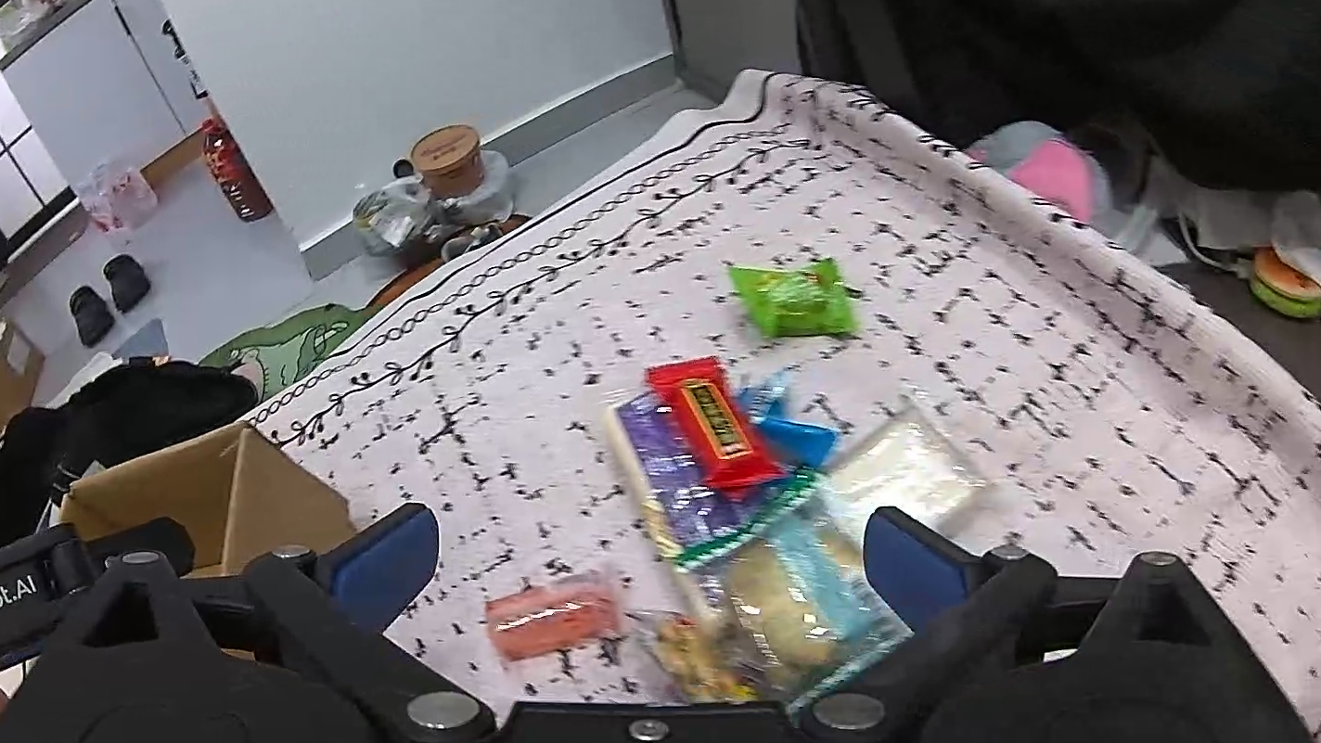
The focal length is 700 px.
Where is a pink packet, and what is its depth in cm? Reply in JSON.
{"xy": [551, 620], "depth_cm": 25.7}
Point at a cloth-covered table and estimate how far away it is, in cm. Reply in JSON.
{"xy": [1047, 327], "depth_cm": 29.7}
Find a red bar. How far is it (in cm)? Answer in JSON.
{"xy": [713, 425], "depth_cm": 26.7}
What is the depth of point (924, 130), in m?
0.359
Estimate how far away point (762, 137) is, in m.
0.451
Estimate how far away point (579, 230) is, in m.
0.433
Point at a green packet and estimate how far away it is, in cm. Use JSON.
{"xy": [792, 295], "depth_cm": 32.4}
